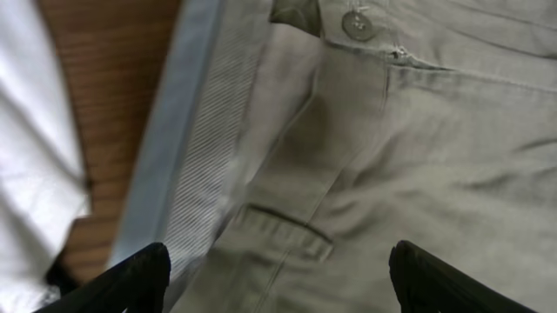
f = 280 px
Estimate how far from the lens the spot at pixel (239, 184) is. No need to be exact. approximately 0.14 meters
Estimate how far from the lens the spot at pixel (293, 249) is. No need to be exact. approximately 0.15 meters
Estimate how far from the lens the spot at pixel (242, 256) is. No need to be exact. approximately 0.15 meters
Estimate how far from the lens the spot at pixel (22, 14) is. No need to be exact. approximately 0.13 meters
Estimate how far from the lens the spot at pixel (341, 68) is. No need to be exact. approximately 0.15 meters
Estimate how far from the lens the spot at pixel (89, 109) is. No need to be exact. approximately 0.14 meters
